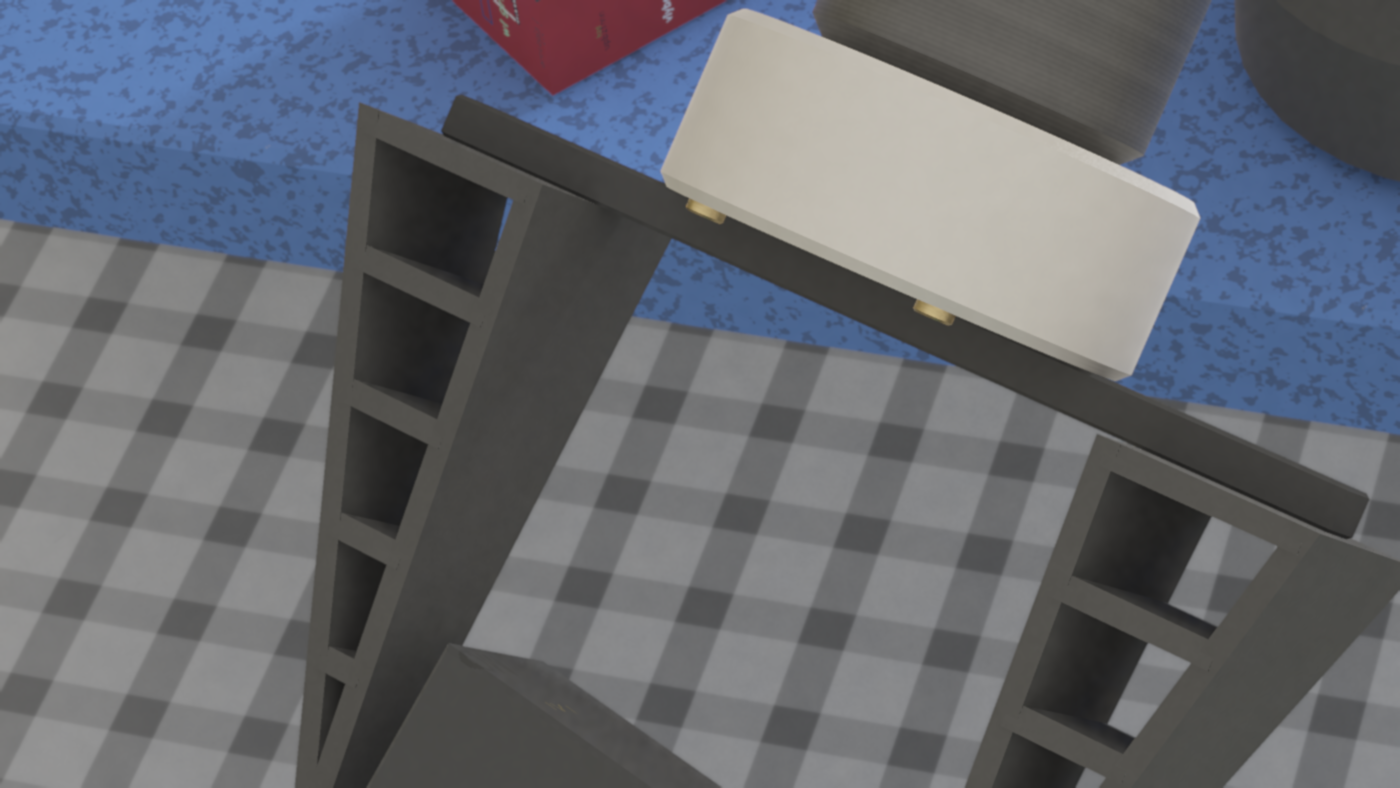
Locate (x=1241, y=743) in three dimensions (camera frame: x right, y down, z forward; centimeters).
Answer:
(6.5, 4.2, 53.7)

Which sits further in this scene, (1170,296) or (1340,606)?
(1170,296)

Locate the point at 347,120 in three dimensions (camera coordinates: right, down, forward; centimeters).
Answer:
(-6.4, -4.9, 81.0)

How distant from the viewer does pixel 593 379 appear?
0.591 m

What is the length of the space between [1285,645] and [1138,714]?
1.216m

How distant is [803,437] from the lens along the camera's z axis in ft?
6.072

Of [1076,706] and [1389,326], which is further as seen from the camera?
[1389,326]

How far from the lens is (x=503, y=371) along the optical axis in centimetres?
57.2

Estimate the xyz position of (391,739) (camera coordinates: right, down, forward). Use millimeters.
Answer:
(-40, 45, 584)

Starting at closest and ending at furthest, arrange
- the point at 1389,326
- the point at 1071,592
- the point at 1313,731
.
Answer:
the point at 1071,592 → the point at 1389,326 → the point at 1313,731

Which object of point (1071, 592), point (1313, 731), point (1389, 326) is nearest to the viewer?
point (1071, 592)

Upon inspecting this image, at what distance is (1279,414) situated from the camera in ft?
2.543

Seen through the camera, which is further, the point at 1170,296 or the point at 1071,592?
the point at 1170,296

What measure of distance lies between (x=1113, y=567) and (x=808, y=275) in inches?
2.22

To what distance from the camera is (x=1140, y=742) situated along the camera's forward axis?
520 millimetres

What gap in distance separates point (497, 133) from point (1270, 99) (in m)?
0.235

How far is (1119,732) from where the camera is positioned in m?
0.546

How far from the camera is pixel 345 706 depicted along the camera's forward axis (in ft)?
1.890

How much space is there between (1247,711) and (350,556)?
0.400 ft

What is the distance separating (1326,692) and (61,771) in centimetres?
49.7

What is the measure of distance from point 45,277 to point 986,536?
445mm

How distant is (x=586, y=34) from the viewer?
2.635 feet

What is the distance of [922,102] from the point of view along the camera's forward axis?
526 millimetres
